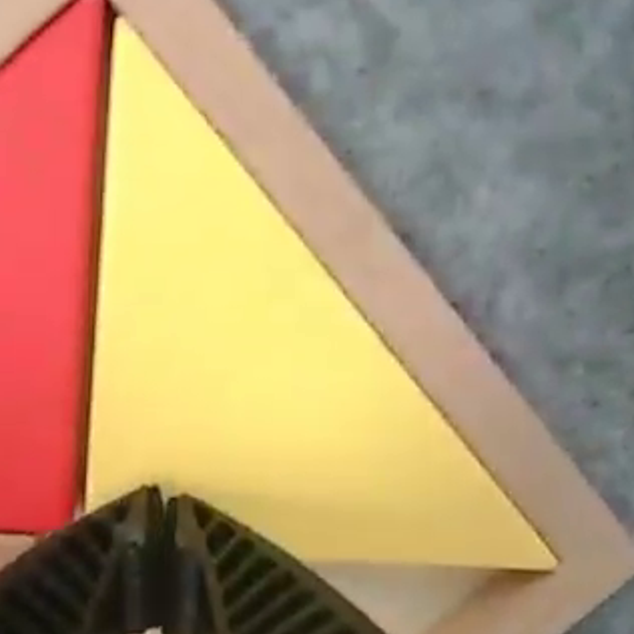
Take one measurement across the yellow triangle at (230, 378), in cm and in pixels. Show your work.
True size: about 4.8 cm
Edges: (85, 495), (341, 289)
Apparent size = sqrt((341 - 85)^2 + (495 - 289)^2) = 329 px
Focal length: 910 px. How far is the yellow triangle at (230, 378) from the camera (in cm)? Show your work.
Distance from the camera = focal length * true size / apparent size = 910 * 4.8 / 329 = 13.3 cm
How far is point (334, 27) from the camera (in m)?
0.124
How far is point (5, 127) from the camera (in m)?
0.119
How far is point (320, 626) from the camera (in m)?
0.099
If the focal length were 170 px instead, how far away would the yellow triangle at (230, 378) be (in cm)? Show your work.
Distance from the camera = focal length * true size / apparent size = 170 * 4.8 / 329 = 2.5 cm
